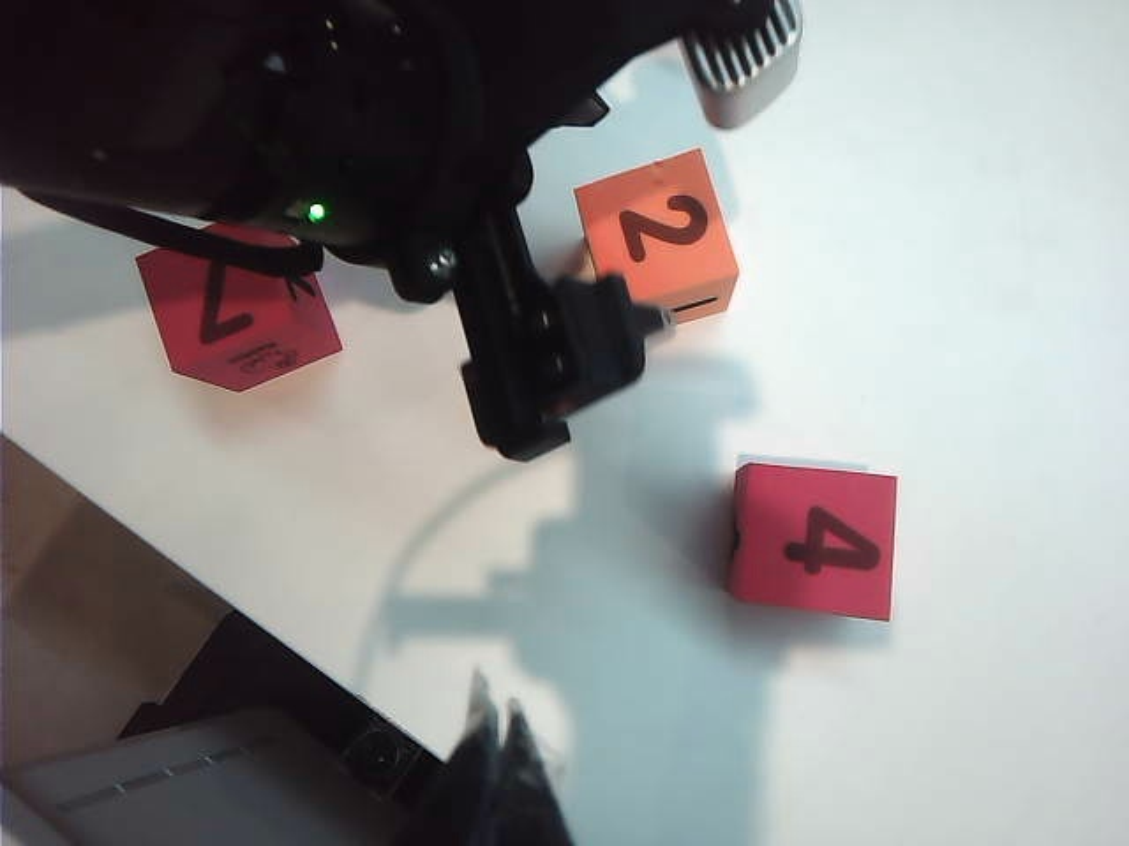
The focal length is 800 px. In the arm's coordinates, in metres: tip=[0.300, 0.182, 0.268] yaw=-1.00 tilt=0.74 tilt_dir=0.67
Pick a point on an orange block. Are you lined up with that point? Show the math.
Orange block: pixel (653, 221)
Where the gripper would land if lowered straight down: (609, 617)
Gap right in the picture ≈ 0.017 m
Gap up in the picture ≈ 0.147 m
Picture right, in the arm's axes = (cos(yaw), sin(yaw)) = (cos(-1.00), sin(-1.00)) = (0.540, -0.841)
Picture up, in the arm's axes = (-sin(yaw), cos(yaw)) = (0.841, 0.540)
Move = gap right × picture right + gap up × picture up = 0.017 × (0.540, -0.841) + 0.147 × (0.841, 0.540) = (0.133, 0.065) m
Goal = tip + move = (0.300, 0.182) + (0.133, 0.065) = (0.433, 0.247) m
Length of the move = √(0.133² + 0.065²) = 0.148 m
Lined up (within 0.02 m)? 0.148 ≥ 0.02, so no
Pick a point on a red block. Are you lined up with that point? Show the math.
Red block: pixel (237, 326)
Where the gripper would land if lowered straight down: (609, 617)
Gap right in the picture ≈ -0.141 m
Gap up in the picture ≈ 0.107 m
Picture right, in the arm's axes = (cos(yaw), sin(yaw)) = (cos(-1.00), sin(-1.00)) = (0.540, -0.841)
Picture up, in the arm's axes = (-sin(yaw), cos(yaw)) = (0.841, 0.540)
Move = gap right × picture right + gap up × picture up = -0.141 × (0.540, -0.841) + 0.107 × (0.841, 0.540) = (0.014, 0.176) m
Goal = tip + move = (0.300, 0.182) + (0.014, 0.176) = (0.314, 0.358) m
Length of the move = √(0.014² + 0.176²) = 0.177 m
Lined up (within 0.02 m)? 0.177 ≥ 0.02, so no
